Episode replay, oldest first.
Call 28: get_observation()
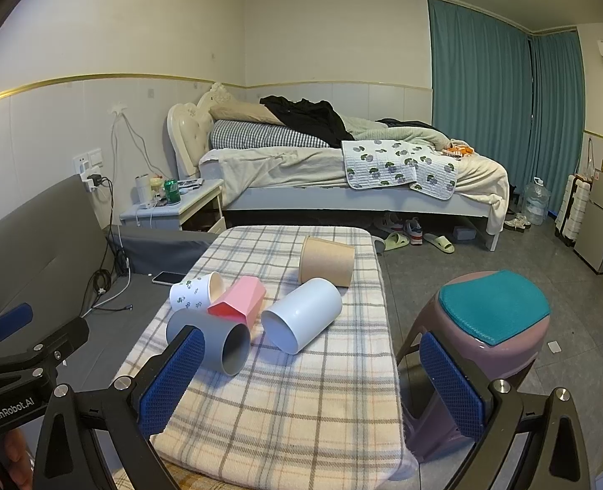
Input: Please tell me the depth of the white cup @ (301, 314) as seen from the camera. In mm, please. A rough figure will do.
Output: around 310 millimetres
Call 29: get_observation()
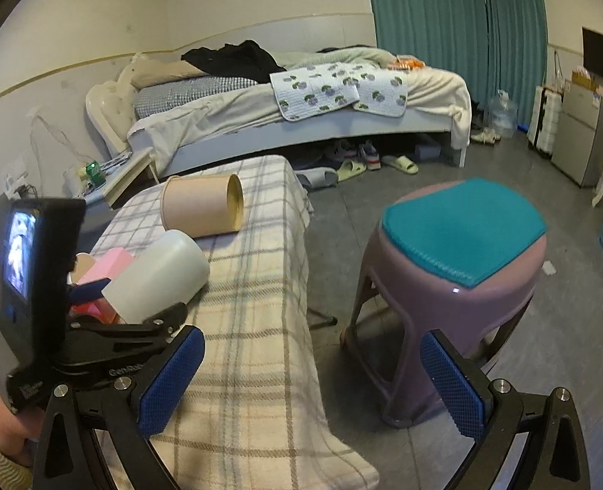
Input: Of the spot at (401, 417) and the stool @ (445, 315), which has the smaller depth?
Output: the stool @ (445, 315)
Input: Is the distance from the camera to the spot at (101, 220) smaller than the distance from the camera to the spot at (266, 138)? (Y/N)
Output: Y
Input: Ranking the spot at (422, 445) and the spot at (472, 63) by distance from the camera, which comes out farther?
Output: the spot at (472, 63)
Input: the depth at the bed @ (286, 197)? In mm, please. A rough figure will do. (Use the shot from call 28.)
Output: around 1463 millimetres
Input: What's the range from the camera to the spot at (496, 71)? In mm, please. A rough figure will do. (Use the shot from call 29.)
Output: around 1947 millimetres
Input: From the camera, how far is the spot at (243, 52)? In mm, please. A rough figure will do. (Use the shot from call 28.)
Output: around 2257 millimetres
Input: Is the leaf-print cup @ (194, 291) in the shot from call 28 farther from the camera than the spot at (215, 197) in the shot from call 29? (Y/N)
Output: Y
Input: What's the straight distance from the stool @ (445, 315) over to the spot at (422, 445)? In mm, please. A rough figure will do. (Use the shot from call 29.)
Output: around 462 millimetres
